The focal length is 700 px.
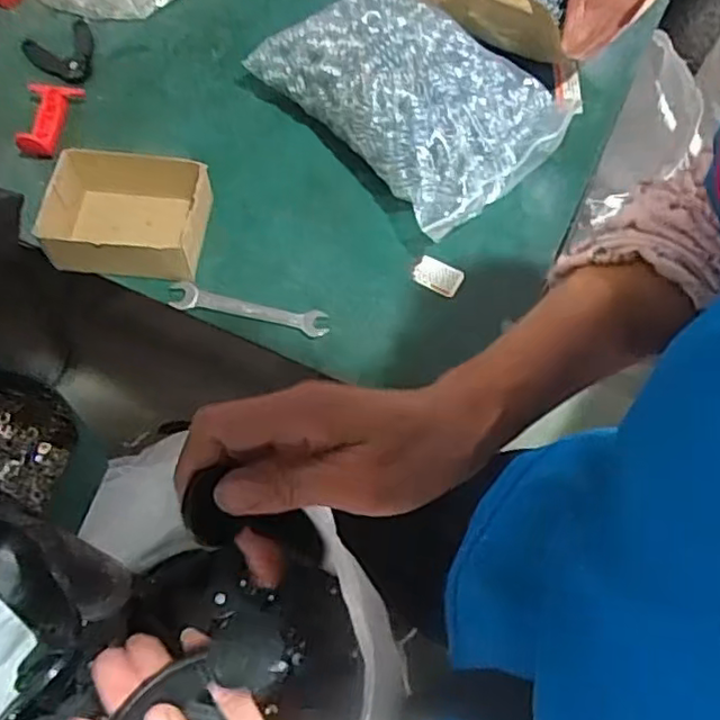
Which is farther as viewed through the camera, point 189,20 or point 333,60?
point 189,20

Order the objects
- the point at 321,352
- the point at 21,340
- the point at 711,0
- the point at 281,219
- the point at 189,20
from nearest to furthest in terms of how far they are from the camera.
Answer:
the point at 321,352, the point at 281,219, the point at 189,20, the point at 21,340, the point at 711,0

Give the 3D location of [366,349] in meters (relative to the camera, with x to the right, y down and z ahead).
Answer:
(0.005, -0.009, 0.590)

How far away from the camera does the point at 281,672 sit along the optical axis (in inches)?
24.13

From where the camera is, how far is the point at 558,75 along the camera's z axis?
718 millimetres

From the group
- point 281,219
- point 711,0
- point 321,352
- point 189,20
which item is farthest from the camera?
point 711,0

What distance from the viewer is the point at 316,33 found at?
0.61m

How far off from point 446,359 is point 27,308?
959mm

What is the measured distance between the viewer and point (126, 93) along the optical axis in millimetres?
682

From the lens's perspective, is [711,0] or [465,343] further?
[711,0]

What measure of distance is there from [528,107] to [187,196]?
1.021ft

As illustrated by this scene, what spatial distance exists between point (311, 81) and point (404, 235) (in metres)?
0.16

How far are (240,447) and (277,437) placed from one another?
0.052 ft

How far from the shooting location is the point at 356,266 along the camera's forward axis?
24.20 inches

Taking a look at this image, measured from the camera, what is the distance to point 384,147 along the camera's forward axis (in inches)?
23.64

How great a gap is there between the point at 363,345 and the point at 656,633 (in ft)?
1.31

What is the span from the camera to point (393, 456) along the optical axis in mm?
285

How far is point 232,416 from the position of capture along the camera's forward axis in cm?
27.9

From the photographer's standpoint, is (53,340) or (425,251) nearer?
(425,251)

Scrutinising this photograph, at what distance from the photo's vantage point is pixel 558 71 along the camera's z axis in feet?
2.33

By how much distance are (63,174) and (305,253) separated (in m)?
0.21

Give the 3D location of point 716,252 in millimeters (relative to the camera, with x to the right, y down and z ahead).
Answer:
(156, -47, 309)

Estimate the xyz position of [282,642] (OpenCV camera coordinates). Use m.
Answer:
(-0.069, 0.252, 0.628)
